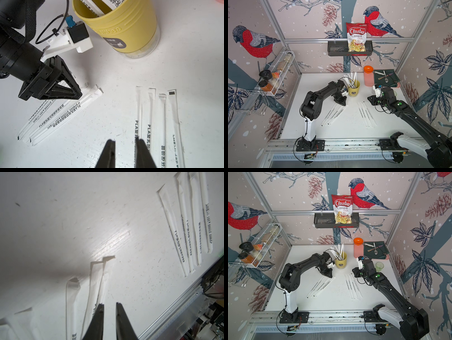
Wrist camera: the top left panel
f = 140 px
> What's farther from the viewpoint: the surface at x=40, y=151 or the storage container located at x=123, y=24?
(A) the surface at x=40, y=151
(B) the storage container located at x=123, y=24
A
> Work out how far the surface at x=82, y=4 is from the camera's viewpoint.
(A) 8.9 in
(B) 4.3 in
A
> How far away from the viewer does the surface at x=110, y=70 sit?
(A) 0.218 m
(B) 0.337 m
B
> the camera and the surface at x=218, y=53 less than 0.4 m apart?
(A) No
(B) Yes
B
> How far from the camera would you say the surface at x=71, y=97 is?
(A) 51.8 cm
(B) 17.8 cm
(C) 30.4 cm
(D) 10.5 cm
C
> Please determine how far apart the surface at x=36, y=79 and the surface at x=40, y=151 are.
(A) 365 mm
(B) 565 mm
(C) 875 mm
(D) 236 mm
D
